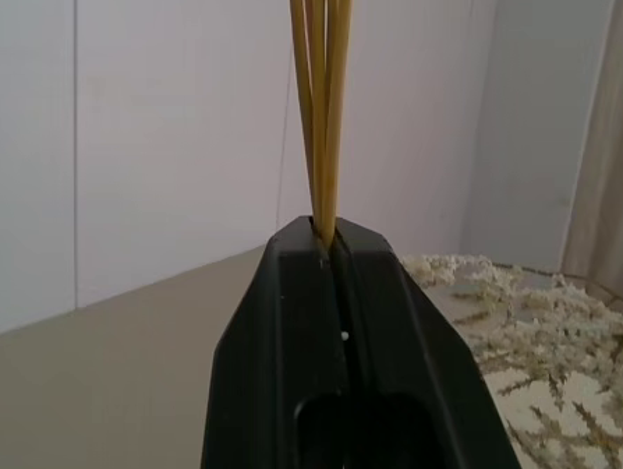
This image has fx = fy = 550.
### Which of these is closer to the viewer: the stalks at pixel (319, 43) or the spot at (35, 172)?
The stalks at pixel (319, 43) sits closer.

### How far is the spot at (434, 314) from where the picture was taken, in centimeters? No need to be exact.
7 cm, roughly.

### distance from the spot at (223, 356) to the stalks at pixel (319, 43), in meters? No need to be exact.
approx 0.05 m

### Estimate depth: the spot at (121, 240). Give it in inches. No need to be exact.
27 in, roughly.

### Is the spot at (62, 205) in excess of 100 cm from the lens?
No.

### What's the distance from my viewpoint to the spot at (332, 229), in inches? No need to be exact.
The depth is 3 in.

